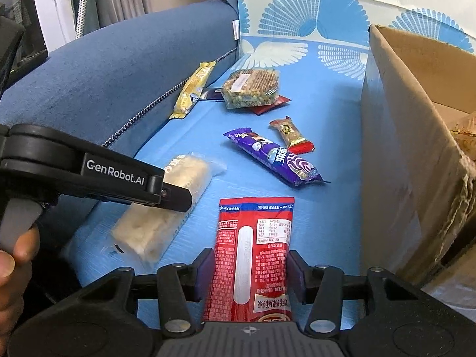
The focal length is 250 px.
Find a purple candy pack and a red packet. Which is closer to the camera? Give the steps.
Purple candy pack: pixel (295, 170), depth ≈ 22.0 cm
Red packet: pixel (281, 99), depth ≈ 33.4 cm
Depths: 22.0 < 33.4
Closer to the camera: purple candy pack
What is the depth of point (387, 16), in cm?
39.3
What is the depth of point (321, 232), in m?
0.20
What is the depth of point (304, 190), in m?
0.23
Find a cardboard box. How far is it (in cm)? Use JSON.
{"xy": [440, 219], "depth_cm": 5.9}
